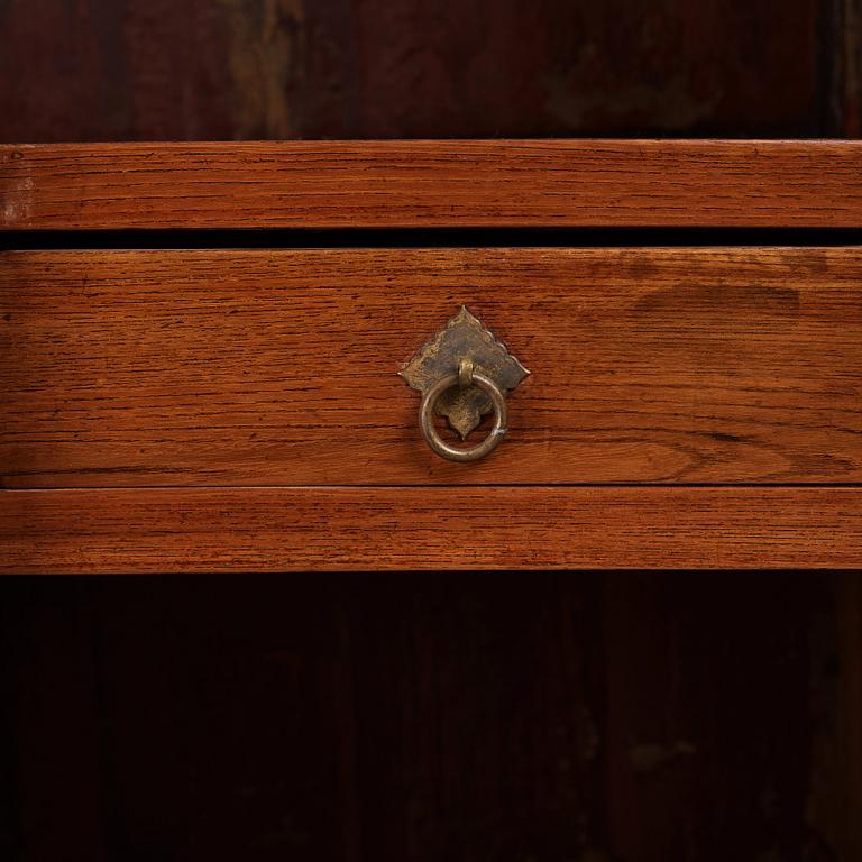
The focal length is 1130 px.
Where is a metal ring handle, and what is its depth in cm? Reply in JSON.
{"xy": [439, 440], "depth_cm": 50.4}
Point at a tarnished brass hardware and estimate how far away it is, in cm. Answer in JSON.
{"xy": [464, 384], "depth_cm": 50.6}
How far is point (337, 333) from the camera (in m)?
0.516
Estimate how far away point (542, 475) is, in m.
0.523
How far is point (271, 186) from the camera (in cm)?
51.0
